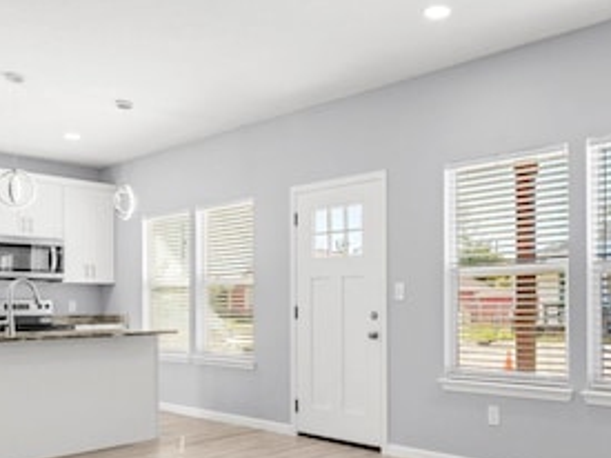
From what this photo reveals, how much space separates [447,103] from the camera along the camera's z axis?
4744 millimetres

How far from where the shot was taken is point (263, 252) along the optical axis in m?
6.04

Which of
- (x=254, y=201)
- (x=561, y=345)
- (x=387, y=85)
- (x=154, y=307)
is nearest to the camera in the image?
(x=561, y=345)

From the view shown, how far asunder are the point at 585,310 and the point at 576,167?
86 cm

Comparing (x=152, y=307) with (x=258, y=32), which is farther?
(x=152, y=307)

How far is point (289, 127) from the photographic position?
5.93 meters

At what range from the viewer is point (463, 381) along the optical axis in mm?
4393

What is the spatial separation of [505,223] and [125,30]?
2.66 m

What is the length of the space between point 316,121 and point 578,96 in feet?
7.49

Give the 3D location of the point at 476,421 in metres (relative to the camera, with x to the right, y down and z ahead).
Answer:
(1.17, 1.31, 4.31)

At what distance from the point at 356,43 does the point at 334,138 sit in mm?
1228

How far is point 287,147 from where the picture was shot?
5920mm

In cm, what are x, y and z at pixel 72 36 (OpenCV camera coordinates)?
(-142, -116, 435)

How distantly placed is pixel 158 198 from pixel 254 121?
1.70 m

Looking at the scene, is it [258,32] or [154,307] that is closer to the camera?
[258,32]

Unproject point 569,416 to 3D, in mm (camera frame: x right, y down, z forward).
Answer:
(1617, 1146, 3839)

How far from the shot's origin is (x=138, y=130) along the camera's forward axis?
6.52m

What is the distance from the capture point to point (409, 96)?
16.4ft

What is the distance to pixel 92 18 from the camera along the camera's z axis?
13.4 feet

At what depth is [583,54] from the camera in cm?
406

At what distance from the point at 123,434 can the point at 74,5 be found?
3.14 metres

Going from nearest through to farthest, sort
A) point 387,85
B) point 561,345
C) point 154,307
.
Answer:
point 561,345, point 387,85, point 154,307

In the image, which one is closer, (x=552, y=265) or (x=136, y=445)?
(x=552, y=265)
